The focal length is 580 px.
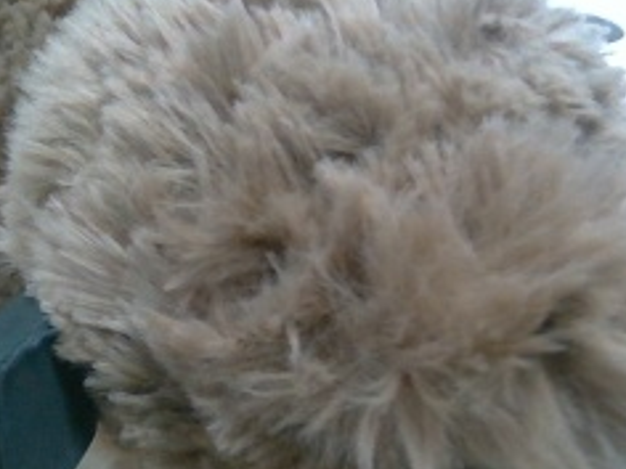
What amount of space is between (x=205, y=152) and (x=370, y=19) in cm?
2.6

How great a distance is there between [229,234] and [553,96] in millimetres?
42

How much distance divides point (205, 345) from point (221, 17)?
1.65 inches

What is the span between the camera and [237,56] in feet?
0.239

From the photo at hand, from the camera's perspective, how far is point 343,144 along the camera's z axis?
6.9 cm

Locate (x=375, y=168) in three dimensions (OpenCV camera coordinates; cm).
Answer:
(0.7, -0.8, 6.8)

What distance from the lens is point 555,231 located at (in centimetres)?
6.6

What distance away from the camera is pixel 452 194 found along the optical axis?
2.62 inches

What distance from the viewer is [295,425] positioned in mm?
65

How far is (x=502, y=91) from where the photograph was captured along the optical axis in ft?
0.231

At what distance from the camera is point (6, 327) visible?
0.072m

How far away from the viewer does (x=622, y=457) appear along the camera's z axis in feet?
0.209

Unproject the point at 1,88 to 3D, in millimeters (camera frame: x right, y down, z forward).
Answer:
(-52, -24, 94)

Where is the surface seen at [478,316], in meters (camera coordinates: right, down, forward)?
(0.018, 0.009, 0.064)

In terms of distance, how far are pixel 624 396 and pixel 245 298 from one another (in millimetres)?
43

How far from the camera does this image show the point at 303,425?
0.212ft

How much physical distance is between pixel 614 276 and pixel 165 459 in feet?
0.186

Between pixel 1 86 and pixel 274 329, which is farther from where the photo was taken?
pixel 1 86

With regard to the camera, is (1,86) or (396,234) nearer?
(396,234)

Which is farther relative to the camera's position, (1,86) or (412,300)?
(1,86)

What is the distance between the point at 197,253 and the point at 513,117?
41 millimetres
